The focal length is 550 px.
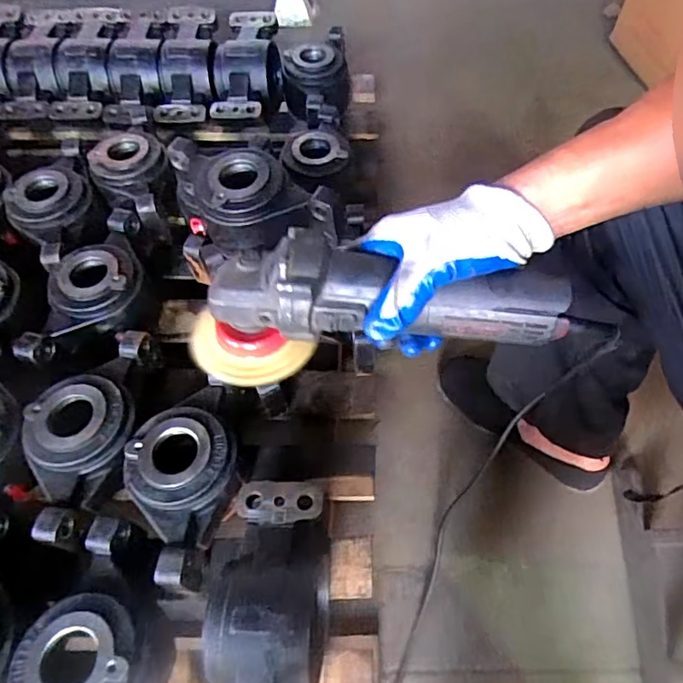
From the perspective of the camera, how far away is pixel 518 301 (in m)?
0.39

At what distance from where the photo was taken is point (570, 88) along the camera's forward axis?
1.15m

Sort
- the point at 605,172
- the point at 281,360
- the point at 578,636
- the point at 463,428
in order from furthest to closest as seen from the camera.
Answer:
the point at 463,428
the point at 578,636
the point at 281,360
the point at 605,172

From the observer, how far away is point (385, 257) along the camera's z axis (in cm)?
41.0

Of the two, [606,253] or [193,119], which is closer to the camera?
[606,253]

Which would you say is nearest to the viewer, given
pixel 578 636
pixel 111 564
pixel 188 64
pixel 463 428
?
pixel 111 564

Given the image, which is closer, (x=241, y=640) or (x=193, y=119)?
(x=241, y=640)

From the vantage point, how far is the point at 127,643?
19.71 inches

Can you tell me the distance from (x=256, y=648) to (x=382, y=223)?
14.23 inches

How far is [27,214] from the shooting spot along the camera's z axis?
0.77m

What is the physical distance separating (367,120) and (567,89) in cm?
50.6

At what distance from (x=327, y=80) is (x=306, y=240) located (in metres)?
0.62

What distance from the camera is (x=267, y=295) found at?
408 mm

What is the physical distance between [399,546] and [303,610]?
0.833 ft

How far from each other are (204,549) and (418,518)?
288 mm

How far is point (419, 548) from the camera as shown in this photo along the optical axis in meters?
0.72

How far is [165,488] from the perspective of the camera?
56.5 cm

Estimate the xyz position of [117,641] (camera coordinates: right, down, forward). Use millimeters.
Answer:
(-186, 250, 500)

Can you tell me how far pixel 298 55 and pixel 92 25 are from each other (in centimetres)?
37.5

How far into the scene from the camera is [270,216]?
0.64 m

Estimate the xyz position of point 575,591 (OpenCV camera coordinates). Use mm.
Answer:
(285, 301, 669)

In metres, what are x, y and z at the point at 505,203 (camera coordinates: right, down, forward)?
(0.113, -0.096, 0.365)
